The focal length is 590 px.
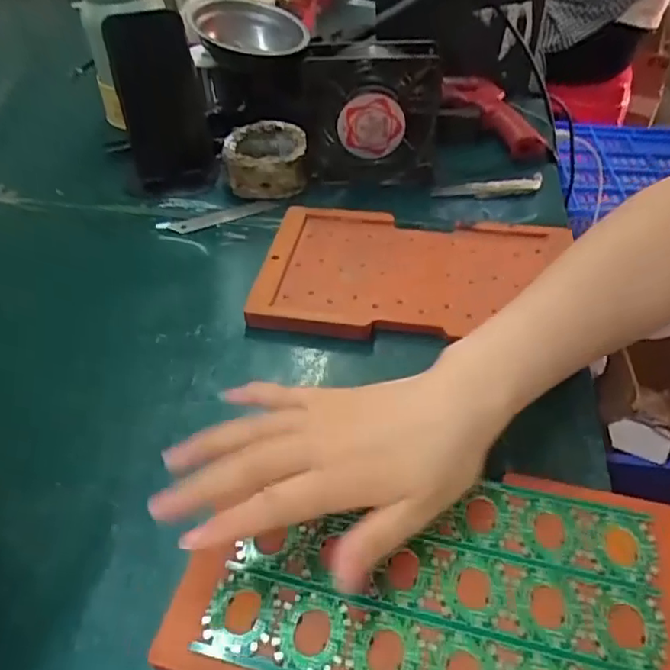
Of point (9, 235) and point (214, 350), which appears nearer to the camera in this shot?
point (214, 350)

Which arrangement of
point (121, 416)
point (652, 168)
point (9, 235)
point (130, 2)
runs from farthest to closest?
point (652, 168) > point (130, 2) > point (9, 235) > point (121, 416)

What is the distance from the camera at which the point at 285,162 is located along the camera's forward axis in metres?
0.536

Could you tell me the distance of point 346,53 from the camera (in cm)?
50.4

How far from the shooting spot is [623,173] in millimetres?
1224

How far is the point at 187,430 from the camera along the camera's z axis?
37.1 cm

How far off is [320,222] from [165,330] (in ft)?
0.527

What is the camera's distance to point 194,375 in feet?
1.308

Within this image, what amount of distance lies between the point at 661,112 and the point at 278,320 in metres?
2.079

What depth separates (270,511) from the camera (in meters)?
0.264

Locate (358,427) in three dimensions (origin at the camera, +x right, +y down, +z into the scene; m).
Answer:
(0.011, 0.045, 0.287)

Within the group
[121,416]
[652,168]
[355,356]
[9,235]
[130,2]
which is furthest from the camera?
[652,168]

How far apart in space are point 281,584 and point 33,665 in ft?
0.404

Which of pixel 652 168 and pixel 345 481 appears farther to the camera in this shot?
pixel 652 168

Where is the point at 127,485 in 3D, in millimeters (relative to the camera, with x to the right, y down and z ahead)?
(-121, 88, 347)

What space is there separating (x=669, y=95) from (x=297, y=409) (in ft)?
7.215

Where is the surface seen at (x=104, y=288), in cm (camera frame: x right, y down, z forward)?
(-18.5, -3.8, 47.8)

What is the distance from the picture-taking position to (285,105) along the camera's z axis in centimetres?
66.1

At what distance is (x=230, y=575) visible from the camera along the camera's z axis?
289 millimetres

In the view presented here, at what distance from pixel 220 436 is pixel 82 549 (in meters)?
0.109

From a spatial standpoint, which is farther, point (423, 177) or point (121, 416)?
point (423, 177)

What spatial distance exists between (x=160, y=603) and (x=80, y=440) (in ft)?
0.395

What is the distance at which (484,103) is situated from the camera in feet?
2.084
